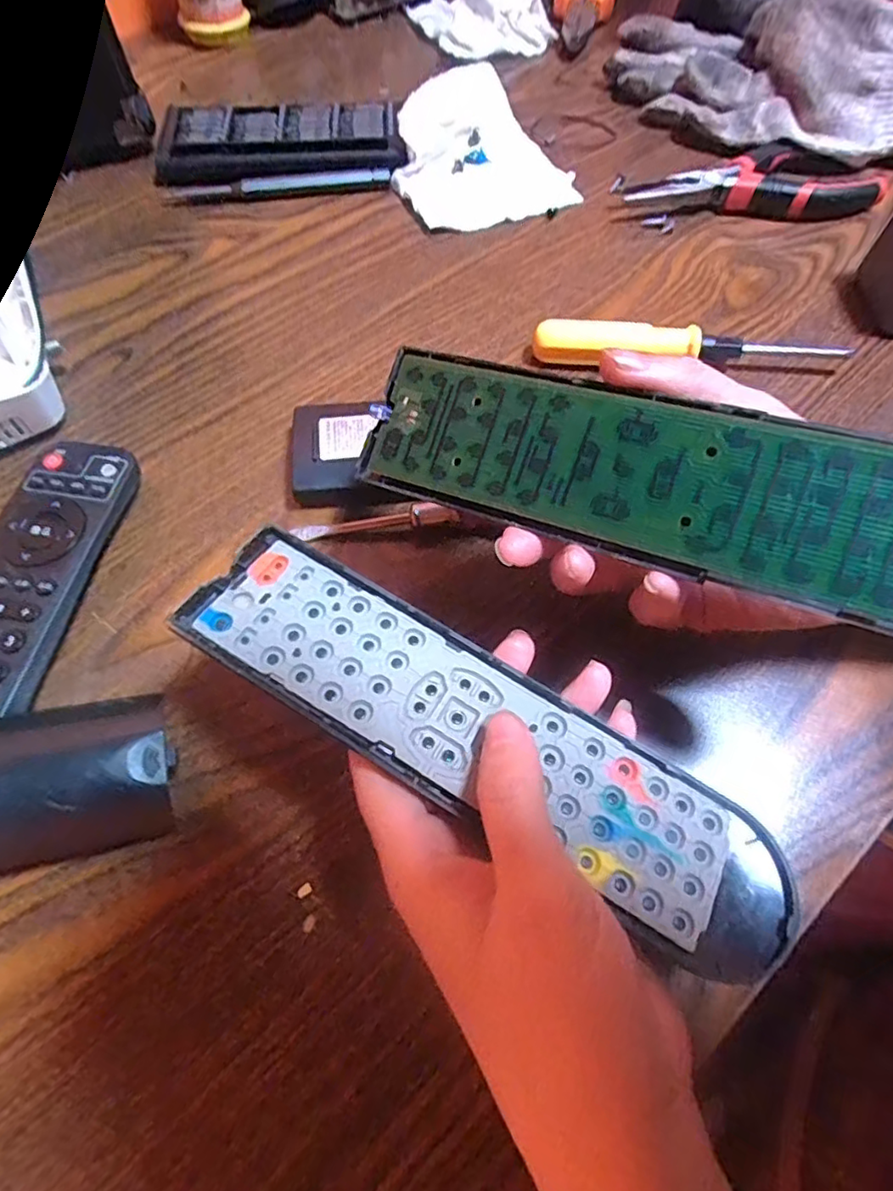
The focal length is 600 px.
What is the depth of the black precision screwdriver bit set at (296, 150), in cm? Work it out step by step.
Opposite edges: (154, 154), (405, 150)
Physical size across the view ≈ 15.7 cm
Size in pixels = √((405 - 154)² + (154 - 150)²) = 251 px
Distance from the camera = focal length · physical size / size in pixels = 600 · 15.7 / 251 = 37.5 cm
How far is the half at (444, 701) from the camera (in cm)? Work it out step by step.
Opposite edges: (228, 571), (793, 940)
Physical size across the view ≈ 20.5 cm
Size in pixels = √((793 - 228)² + (940 - 571)²) = 675 px
Distance from the camera = focal length · physical size / size in pixels = 600 · 20.5 / 675 = 18.2 cm
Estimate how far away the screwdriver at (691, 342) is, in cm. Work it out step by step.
Opposite edges: (532, 340), (854, 355)
Physical size across the view ≈ 16.6 cm
Size in pixels = √((854 - 532)² + (355 - 340)²) = 322 px
Distance from the camera = focal length · physical size / size in pixels = 600 · 16.6 / 322 = 30.9 cm
